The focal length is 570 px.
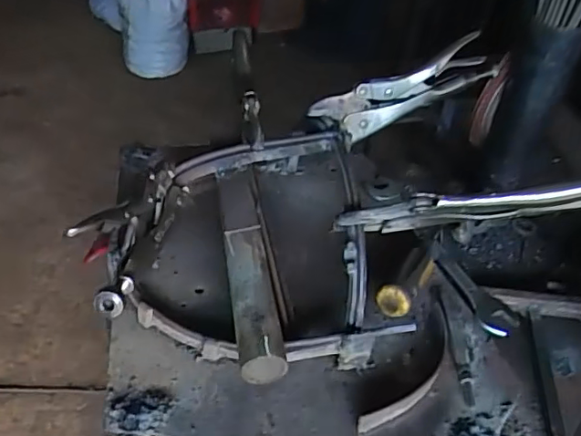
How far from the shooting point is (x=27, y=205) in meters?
1.817

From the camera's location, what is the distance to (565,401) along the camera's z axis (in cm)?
45.3

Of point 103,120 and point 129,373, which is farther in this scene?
point 103,120

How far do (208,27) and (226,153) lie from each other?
7.656 feet

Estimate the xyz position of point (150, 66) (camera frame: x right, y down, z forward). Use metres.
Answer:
(-0.609, -0.658, 2.460)

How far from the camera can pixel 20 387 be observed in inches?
51.42

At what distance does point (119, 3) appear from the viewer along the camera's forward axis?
2487 millimetres

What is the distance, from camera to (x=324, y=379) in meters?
0.419

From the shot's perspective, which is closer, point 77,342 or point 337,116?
point 337,116

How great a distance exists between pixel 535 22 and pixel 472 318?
0.852 feet

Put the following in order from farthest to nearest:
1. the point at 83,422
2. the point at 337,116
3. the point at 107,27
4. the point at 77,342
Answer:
the point at 107,27 → the point at 77,342 → the point at 83,422 → the point at 337,116

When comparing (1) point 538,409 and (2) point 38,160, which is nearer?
(1) point 538,409

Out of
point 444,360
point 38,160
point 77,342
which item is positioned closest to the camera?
point 444,360

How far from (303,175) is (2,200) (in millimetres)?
1560

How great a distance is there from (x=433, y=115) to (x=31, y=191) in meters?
1.553

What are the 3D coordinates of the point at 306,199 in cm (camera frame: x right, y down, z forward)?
(1.6, -1.9, 58.9)

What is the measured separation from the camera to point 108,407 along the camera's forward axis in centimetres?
38.0

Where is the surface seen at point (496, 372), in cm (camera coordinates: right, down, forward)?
(16.0, 12.0, 44.1)

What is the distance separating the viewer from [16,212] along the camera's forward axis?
1.794m

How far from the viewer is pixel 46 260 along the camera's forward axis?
1616 mm

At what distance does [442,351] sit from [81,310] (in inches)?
49.31

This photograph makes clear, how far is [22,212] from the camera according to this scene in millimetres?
1789

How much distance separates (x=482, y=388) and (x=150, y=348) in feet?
0.821
